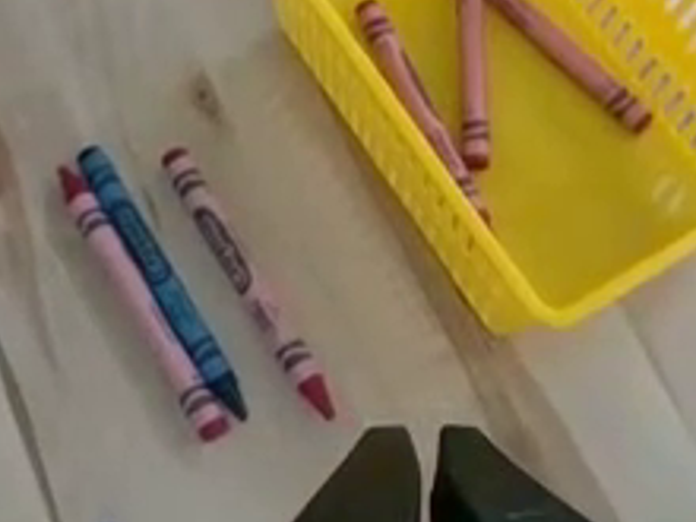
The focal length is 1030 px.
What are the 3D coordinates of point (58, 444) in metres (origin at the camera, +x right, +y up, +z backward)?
(-0.078, -0.050, -0.275)

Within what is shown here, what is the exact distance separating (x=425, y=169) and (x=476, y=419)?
7.6 cm

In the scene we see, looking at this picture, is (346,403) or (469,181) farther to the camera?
(469,181)

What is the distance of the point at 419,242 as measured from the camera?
0.313 m

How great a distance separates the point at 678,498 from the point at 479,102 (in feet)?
0.432

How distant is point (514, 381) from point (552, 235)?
0.157 feet

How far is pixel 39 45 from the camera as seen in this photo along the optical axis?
0.322m

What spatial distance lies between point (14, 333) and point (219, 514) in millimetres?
76

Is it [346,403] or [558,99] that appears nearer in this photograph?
[346,403]

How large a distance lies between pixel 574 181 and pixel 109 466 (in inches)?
6.46

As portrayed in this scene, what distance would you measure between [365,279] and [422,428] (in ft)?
0.155

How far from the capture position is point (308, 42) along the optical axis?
30.8 cm

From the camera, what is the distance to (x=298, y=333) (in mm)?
296

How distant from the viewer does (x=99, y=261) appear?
29.7 cm

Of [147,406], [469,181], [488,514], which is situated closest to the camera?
[488,514]

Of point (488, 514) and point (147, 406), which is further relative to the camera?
point (147, 406)

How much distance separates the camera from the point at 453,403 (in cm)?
29.4

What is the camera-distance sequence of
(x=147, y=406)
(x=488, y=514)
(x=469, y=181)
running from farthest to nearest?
1. (x=469, y=181)
2. (x=147, y=406)
3. (x=488, y=514)

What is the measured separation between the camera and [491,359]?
0.301 m

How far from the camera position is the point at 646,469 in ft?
0.964

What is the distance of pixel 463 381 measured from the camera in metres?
0.297

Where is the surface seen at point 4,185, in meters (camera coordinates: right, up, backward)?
(-0.101, 0.022, -0.303)

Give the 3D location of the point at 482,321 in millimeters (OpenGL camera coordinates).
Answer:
(40, -18, -305)
